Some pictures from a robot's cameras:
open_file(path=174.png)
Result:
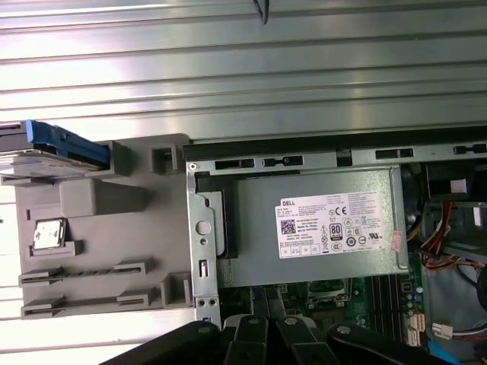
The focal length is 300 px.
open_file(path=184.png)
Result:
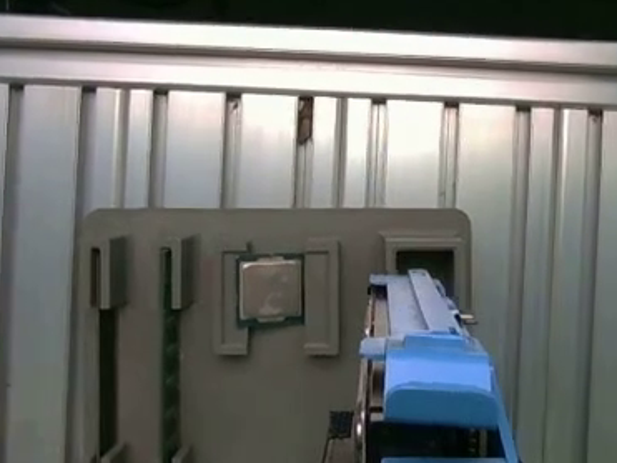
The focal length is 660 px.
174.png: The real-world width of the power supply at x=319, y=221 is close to 7.7cm.
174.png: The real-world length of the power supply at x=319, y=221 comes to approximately 12.2cm.
